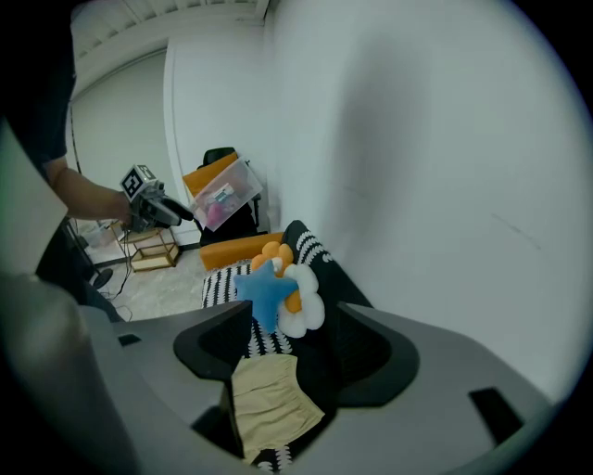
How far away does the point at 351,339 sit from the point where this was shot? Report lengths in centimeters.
The depth is 6.4 centimeters.
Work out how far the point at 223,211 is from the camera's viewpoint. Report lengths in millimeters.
1045 millimeters from the camera.
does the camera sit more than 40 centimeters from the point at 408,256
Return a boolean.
false
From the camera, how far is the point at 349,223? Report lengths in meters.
0.453 meters from the camera.
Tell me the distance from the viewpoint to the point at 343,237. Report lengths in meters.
It's 0.501 meters away.
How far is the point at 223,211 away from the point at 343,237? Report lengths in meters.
Looks like 0.949 meters.
